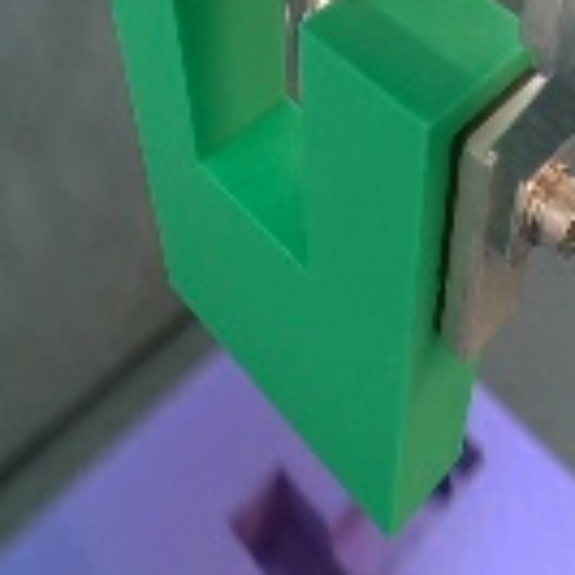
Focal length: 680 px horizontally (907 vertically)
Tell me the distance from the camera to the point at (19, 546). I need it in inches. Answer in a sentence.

It's about 12 inches away.

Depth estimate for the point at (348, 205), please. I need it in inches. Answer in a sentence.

The point at (348, 205) sits about 5 inches away.

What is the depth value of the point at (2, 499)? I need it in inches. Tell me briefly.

15 inches, roughly.

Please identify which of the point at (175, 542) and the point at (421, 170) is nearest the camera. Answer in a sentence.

The point at (421, 170) is nearer.

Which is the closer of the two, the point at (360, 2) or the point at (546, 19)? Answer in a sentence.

The point at (546, 19) is nearer the lens.

